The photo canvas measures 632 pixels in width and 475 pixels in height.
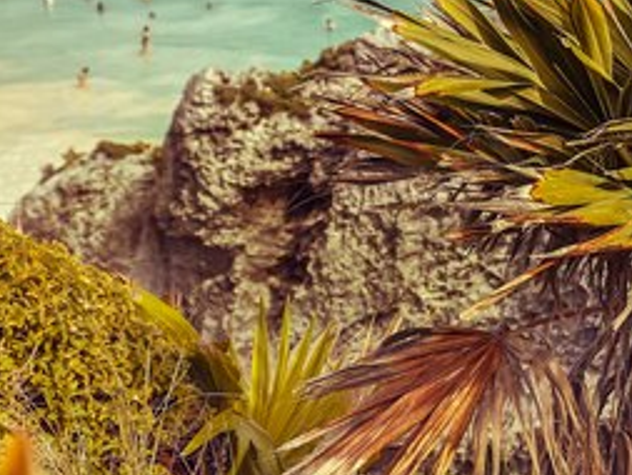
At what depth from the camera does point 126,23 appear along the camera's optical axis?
105 ft

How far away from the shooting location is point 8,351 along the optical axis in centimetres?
470

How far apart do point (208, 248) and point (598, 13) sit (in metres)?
4.26

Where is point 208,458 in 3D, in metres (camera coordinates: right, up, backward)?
(-0.41, -0.86, -5.38)

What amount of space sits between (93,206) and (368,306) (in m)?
2.15

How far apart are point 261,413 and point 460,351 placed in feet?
3.46

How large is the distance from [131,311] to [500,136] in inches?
67.3

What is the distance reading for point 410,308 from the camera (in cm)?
763

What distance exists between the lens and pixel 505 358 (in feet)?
14.6

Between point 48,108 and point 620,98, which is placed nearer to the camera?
point 620,98

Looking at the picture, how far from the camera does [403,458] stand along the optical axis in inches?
163

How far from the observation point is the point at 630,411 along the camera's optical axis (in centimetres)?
483

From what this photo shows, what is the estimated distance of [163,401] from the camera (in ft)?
16.8

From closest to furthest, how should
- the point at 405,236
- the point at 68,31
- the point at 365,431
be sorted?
the point at 365,431 → the point at 405,236 → the point at 68,31

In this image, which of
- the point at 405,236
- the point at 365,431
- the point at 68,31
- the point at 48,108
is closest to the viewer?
the point at 365,431

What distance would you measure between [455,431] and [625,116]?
115 cm

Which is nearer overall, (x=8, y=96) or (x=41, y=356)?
(x=41, y=356)

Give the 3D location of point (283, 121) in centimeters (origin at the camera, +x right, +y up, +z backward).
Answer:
(-19, 67, -783)

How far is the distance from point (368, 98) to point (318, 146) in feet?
9.11

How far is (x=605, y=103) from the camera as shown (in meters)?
4.39

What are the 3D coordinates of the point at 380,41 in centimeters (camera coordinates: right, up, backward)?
(39, 119, -814)

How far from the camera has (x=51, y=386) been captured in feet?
15.6
